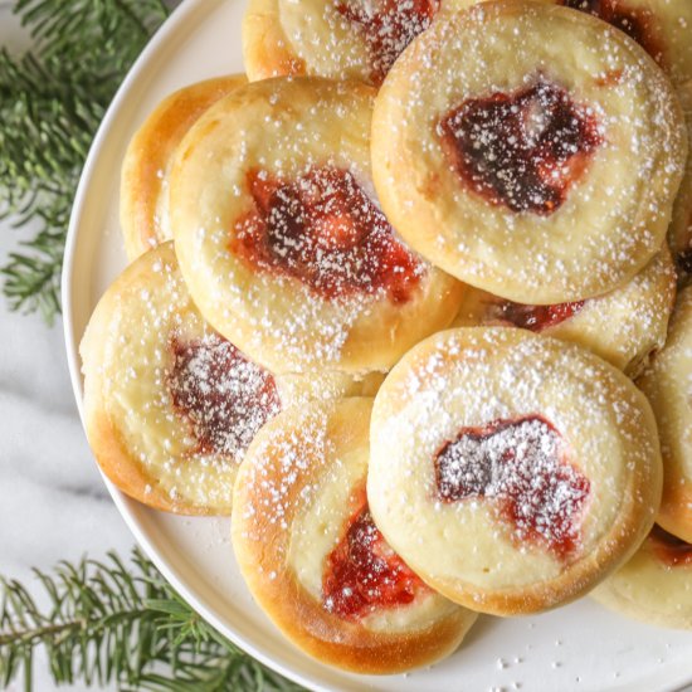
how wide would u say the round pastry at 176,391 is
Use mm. 85 mm
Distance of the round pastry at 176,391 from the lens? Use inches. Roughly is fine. 18 in
